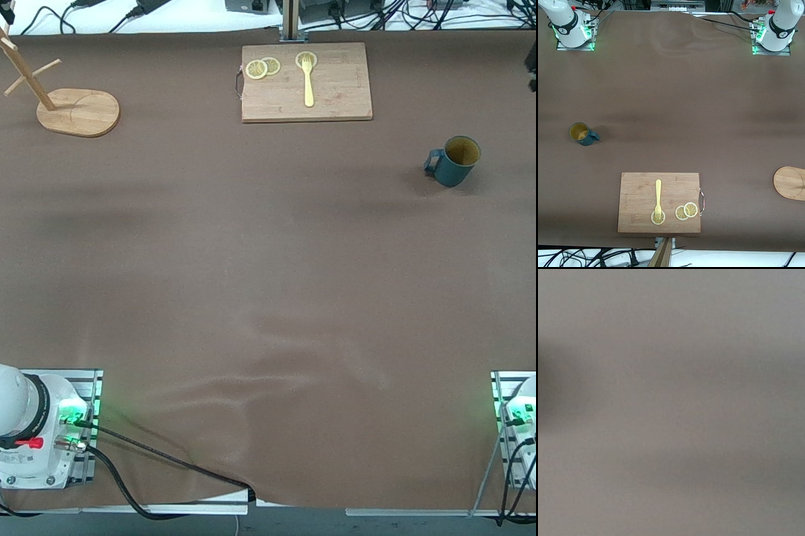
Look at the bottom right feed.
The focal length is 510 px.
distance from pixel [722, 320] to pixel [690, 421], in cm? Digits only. 9
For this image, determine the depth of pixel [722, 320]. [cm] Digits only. 43
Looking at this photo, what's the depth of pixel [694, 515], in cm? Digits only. 49
